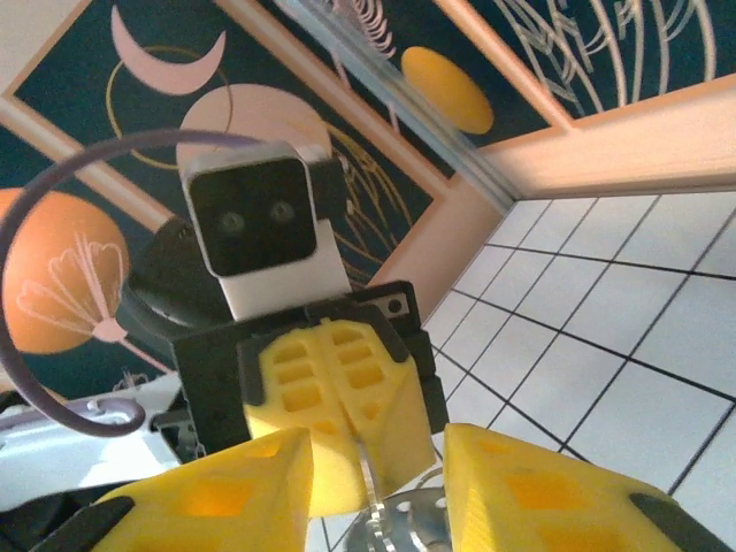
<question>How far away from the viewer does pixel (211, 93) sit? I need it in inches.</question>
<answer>~28.7 inches</answer>
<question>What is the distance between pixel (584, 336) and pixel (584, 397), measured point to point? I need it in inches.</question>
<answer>~2.9 inches</answer>
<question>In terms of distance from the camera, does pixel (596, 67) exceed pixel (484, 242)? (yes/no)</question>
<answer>no</answer>
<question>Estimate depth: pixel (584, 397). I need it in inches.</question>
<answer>~17.0 inches</answer>
